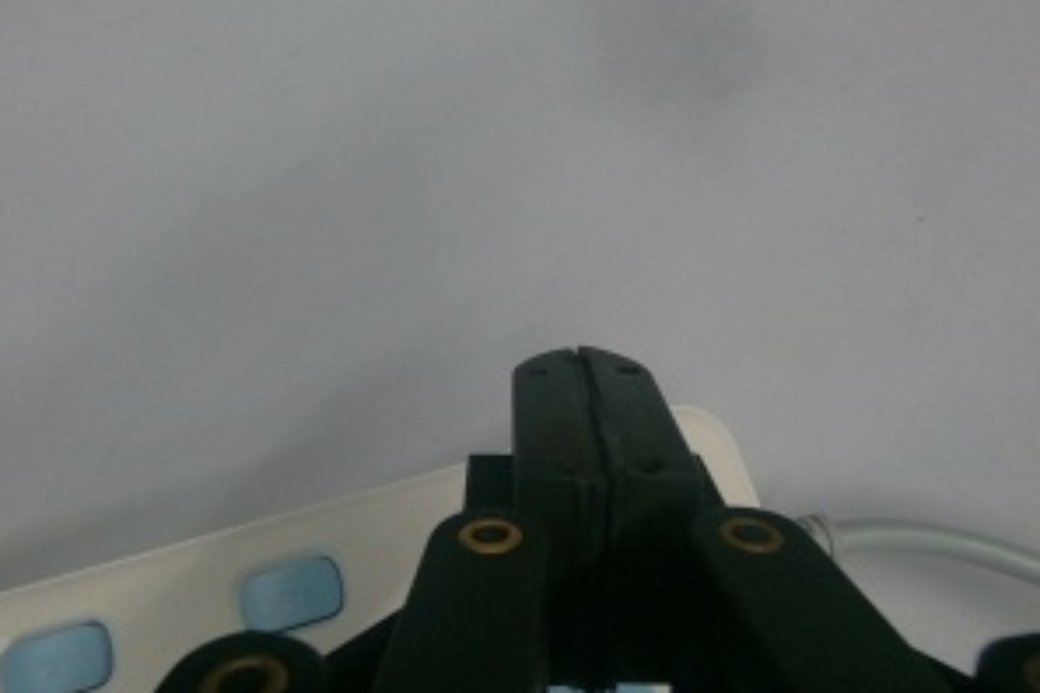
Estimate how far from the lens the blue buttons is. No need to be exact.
5 in.
